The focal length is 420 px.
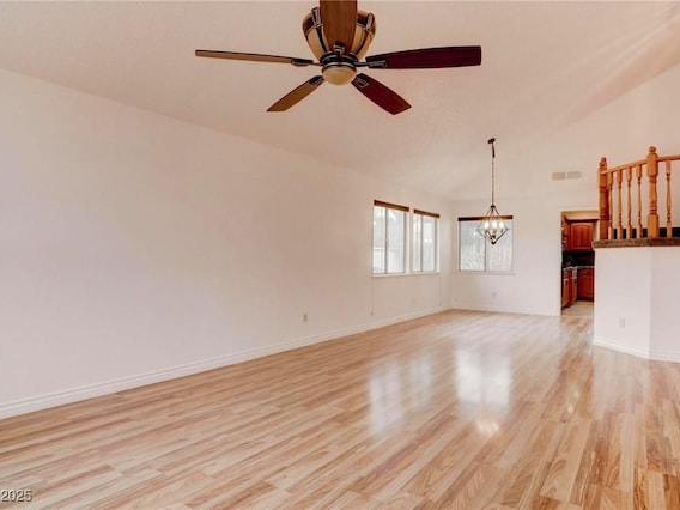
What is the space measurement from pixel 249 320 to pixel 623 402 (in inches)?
148

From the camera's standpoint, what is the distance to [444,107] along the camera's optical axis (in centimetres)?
516

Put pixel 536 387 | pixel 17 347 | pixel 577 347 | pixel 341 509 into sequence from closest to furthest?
pixel 341 509
pixel 17 347
pixel 536 387
pixel 577 347

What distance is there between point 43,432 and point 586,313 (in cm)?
987

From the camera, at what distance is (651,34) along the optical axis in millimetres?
4898

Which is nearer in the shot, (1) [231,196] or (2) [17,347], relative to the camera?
(2) [17,347]

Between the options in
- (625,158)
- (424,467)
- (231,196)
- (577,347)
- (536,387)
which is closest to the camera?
(424,467)

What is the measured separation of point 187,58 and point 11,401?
2937 mm

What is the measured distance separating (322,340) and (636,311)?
13.4 feet

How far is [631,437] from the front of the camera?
2.77 meters

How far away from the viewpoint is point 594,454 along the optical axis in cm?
253

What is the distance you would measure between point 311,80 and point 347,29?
594mm

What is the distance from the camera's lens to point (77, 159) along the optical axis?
11.5 feet

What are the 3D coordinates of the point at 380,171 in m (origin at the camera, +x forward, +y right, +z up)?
(6.84, 0.66, 1.36)

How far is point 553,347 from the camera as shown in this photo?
220 inches

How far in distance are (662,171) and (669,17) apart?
2.89 meters

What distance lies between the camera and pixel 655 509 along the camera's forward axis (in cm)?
196

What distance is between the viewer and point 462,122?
578 centimetres

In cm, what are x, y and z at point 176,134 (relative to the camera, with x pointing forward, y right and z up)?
(417, -162, 119)

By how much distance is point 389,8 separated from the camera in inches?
127

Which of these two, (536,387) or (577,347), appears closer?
(536,387)

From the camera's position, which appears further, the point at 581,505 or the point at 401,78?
the point at 401,78

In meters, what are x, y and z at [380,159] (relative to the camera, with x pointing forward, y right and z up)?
(6.35, 0.61, 1.45)
